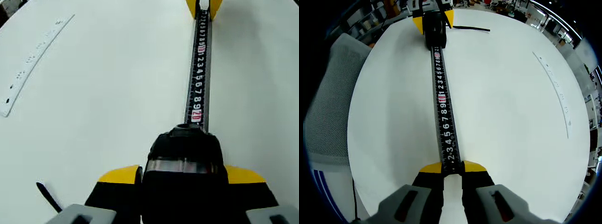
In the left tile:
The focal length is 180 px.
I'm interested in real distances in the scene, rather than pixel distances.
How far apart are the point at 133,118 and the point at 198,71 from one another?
97 mm

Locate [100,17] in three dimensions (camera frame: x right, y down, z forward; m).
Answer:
(-0.117, -0.198, 0.333)

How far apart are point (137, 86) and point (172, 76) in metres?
0.046

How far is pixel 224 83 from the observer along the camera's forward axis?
0.637 feet

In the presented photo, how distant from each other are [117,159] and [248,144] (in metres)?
0.134

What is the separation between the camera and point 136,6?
0.331m

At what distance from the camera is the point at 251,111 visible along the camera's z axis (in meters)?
0.169

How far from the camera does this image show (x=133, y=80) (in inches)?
8.76

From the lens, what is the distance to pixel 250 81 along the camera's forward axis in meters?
0.187

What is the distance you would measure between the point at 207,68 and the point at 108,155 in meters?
0.156

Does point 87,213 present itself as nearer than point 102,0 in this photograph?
Yes

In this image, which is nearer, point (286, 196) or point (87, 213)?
point (87, 213)

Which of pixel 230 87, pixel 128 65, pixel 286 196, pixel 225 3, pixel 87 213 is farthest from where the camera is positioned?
pixel 225 3

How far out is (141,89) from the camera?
0.699 ft

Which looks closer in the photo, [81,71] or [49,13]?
[81,71]

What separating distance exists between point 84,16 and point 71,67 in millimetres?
181

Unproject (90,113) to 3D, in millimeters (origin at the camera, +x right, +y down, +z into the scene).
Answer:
(-74, 3, 210)

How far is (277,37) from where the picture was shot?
0.215m

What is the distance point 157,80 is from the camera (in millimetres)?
215

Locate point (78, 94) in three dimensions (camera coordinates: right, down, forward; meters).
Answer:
(-0.100, -0.020, 0.229)

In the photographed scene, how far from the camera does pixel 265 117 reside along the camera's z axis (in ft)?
0.530

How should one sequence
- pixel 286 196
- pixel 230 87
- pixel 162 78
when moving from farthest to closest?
pixel 162 78
pixel 230 87
pixel 286 196

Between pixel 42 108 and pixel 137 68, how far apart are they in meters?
0.160
